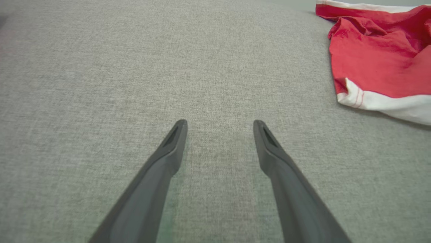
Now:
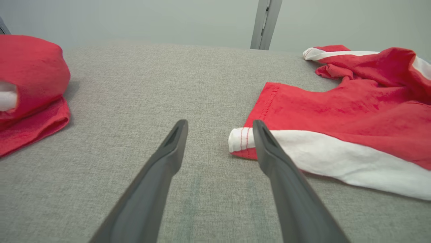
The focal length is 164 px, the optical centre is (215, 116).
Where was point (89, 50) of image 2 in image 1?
out of view
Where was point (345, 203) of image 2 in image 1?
[326, 155]
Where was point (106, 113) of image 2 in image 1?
[36, 51]
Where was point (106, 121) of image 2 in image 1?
[33, 60]
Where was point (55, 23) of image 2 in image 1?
out of view
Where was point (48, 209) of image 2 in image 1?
out of view
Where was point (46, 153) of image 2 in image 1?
out of view
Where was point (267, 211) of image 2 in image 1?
[234, 164]
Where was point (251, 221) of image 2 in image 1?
[214, 175]
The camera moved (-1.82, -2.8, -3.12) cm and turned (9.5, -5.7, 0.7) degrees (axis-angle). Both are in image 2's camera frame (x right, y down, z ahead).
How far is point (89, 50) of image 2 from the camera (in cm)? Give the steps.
Same point in image 1: out of view, so can't triangulate
Depth by eye ~ 31.8 cm
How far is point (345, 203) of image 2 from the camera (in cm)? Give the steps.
Same point in image 1: (326, 155)
Lens distortion: too large to triangulate
Depth by eye ~ 13.3 cm
